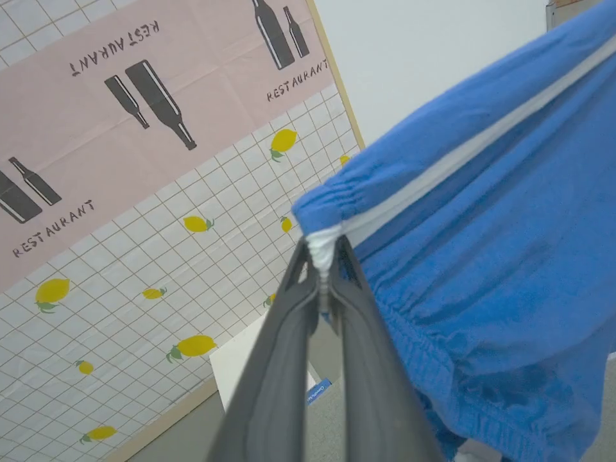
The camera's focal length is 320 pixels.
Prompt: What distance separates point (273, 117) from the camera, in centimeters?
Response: 70.3 cm

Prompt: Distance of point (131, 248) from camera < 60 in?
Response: Yes

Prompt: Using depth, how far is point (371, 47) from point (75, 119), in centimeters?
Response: 79.5 cm

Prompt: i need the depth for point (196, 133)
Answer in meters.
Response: 0.643 m

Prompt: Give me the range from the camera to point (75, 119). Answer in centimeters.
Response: 53.9 cm

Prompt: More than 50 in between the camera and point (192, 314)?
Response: No

